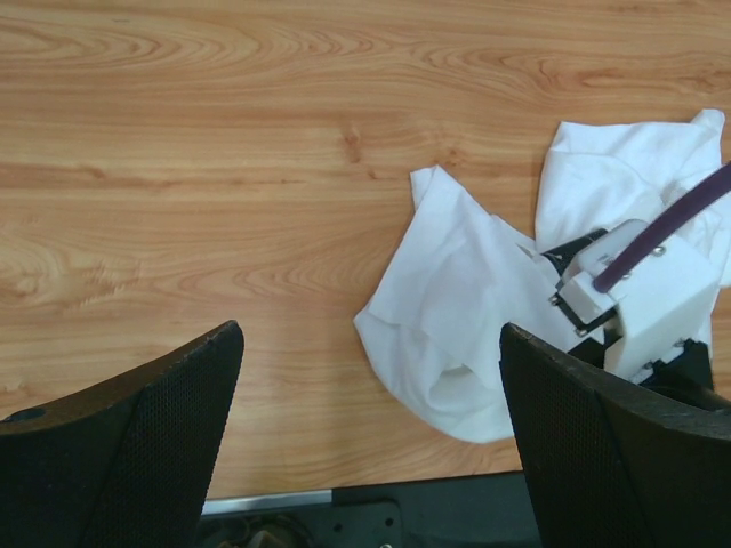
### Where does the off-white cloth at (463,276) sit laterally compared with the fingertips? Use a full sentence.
I need to move sideways to line up with the off-white cloth at (463,276), and the move is 7.1 cm right.

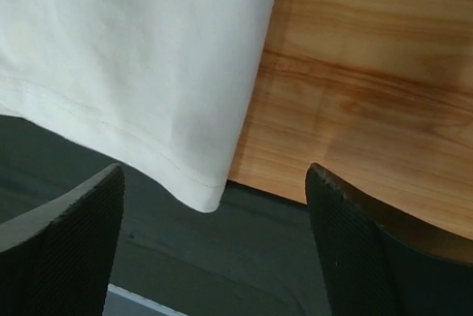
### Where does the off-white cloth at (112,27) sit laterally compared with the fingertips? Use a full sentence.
I need to move sideways to line up with the off-white cloth at (112,27), and the move is 4.1 cm left.

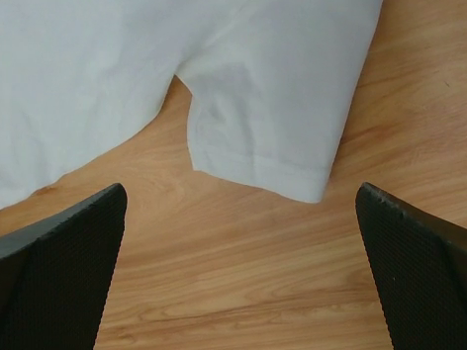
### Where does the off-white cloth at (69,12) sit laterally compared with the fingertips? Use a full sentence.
I need to move sideways to line up with the off-white cloth at (69,12), and the move is 11.6 cm left.

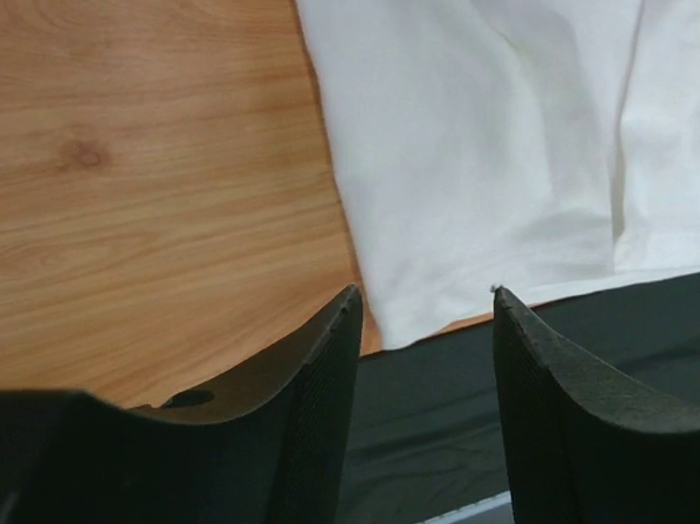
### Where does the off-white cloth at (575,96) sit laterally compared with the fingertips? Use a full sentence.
I need to move sideways to line up with the off-white cloth at (575,96), and the move is 6.2 cm right.

